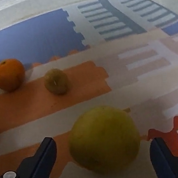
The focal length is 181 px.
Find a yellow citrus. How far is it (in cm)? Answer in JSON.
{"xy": [104, 138], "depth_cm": 10.5}
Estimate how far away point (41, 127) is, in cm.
16.3
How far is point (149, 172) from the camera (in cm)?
12.6
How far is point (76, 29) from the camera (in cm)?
28.3
